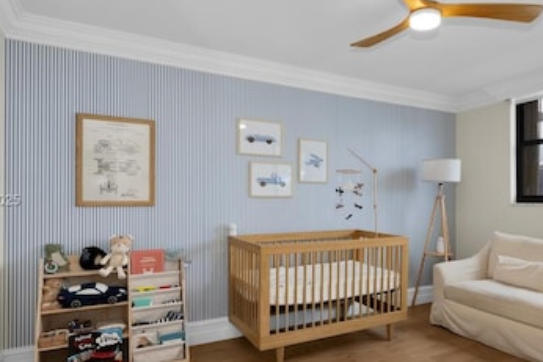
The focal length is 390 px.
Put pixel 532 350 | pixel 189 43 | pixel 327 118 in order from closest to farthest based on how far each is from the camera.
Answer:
pixel 532 350 < pixel 189 43 < pixel 327 118

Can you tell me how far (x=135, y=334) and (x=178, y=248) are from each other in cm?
70

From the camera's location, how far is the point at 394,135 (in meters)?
4.04

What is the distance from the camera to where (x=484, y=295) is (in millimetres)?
2924

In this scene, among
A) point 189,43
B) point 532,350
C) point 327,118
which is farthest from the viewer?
point 327,118

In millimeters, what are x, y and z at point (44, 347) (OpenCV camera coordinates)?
(-1342, 1017, 2512)

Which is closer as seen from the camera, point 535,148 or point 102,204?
point 102,204

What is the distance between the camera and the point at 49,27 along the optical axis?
2.88m

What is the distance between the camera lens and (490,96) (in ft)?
12.8

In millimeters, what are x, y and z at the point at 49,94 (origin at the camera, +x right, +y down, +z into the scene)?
(-1462, -567, 2898)

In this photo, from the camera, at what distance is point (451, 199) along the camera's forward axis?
4.33 meters

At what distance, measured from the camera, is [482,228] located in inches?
157

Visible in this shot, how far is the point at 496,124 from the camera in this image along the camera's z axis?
12.8 ft

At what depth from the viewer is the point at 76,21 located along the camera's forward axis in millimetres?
2885

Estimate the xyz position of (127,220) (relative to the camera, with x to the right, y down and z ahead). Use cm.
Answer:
(-103, 30, 304)

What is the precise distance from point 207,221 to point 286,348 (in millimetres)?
1192

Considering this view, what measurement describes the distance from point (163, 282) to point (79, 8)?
1.87m

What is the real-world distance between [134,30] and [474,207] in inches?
145

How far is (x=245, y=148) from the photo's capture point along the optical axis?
3.38 metres

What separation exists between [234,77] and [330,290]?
6.28 ft

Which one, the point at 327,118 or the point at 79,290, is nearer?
the point at 79,290

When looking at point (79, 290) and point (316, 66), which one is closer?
point (79, 290)

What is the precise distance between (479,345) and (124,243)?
110 inches
